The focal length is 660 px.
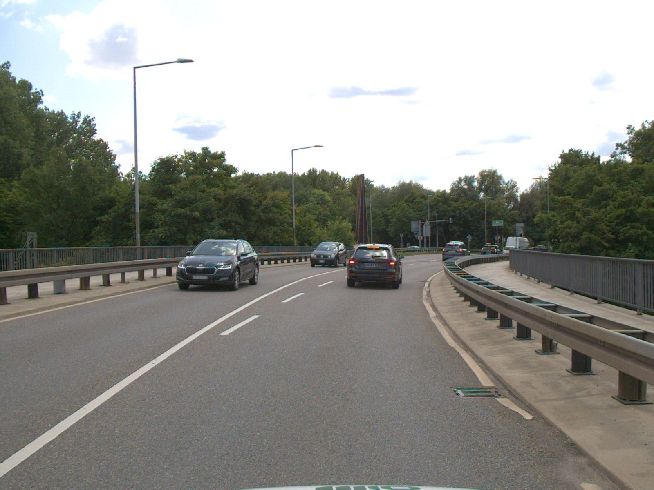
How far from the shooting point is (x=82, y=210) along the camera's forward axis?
202 ft

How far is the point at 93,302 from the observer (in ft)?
51.2

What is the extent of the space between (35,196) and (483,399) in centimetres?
5920

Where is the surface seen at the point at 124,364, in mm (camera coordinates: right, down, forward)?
(-2452, 1376, 8035)

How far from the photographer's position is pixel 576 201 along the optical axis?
2513 inches

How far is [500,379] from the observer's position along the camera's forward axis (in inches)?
302

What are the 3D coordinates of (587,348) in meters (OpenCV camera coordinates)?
(2.51, 0.95, 6.35)

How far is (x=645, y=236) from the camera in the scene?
5777 cm

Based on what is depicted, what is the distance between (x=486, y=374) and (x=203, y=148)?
5016cm

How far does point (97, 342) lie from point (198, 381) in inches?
124

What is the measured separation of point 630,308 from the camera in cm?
1331

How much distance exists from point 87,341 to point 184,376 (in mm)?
2956

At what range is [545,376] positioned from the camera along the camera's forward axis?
7.20 m

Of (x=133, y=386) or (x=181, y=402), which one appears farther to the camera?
(x=133, y=386)

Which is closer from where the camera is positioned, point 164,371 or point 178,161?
point 164,371

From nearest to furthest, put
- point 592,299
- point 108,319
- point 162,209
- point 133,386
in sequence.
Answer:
point 133,386 → point 108,319 → point 592,299 → point 162,209

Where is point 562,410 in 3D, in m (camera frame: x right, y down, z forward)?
(2.14, 1.43, 5.98)

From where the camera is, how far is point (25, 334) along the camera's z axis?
10.5m

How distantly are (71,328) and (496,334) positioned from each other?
700 centimetres

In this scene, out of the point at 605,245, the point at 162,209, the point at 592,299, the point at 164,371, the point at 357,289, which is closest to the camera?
the point at 164,371

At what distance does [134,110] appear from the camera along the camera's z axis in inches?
1131

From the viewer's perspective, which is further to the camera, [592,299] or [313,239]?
[313,239]

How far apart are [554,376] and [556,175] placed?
7213 centimetres
